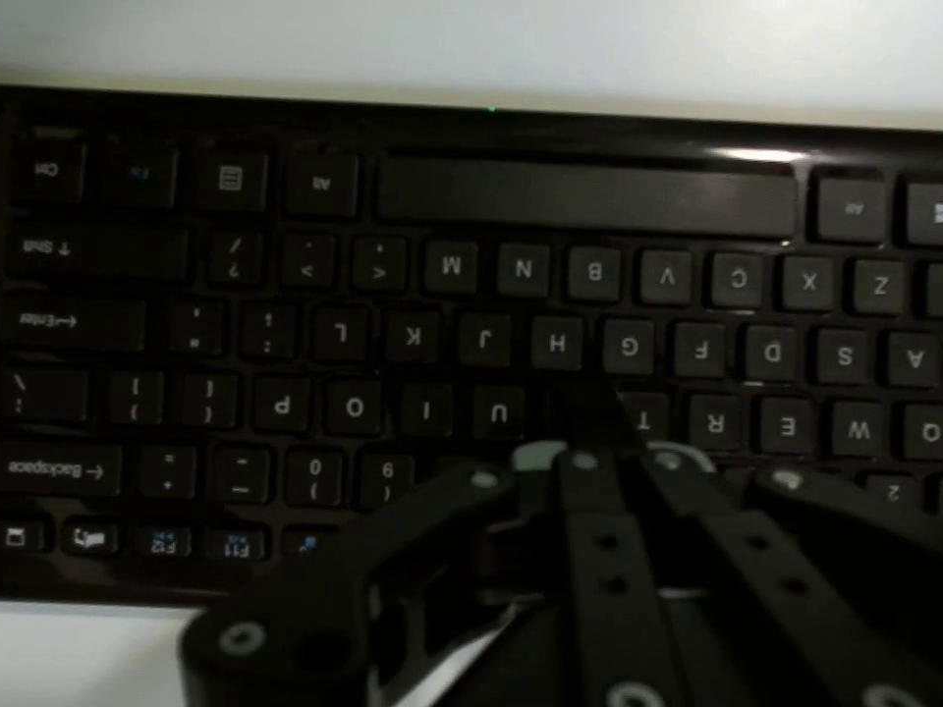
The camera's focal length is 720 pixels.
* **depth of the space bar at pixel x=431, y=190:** 19 centimetres
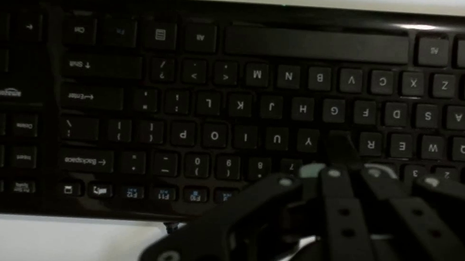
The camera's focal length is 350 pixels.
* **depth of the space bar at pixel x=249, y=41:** 21 centimetres
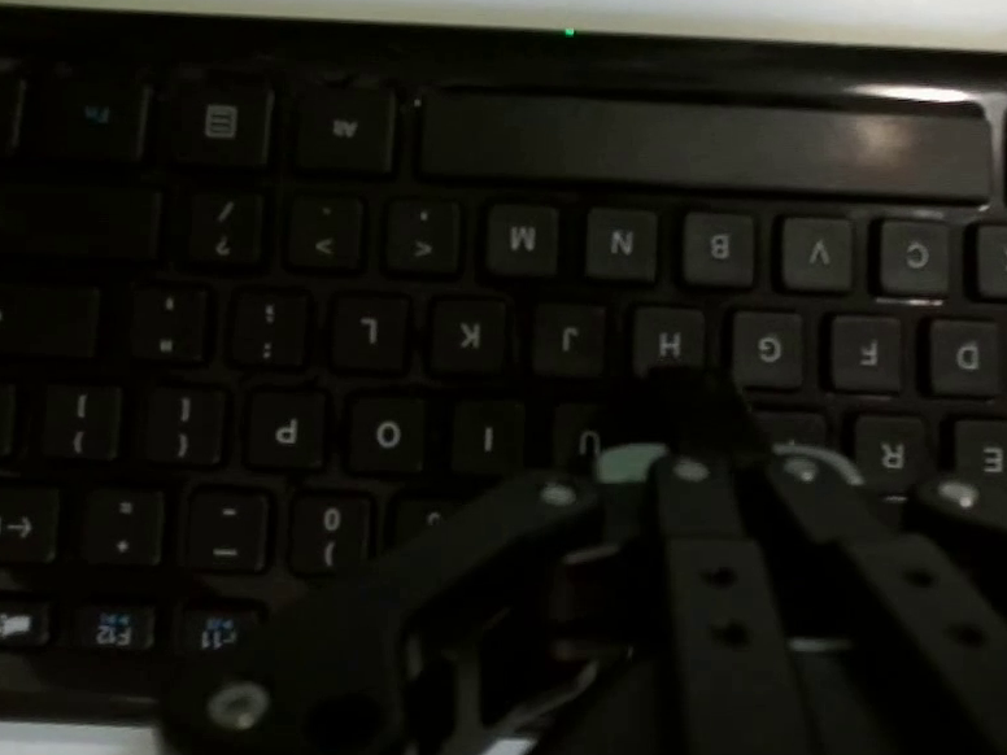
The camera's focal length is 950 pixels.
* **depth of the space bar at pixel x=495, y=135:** 18 centimetres
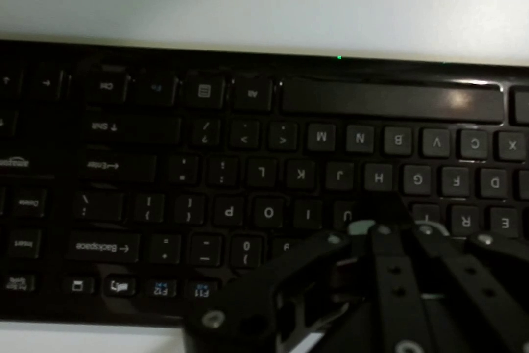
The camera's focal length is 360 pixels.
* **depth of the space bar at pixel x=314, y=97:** 18 centimetres
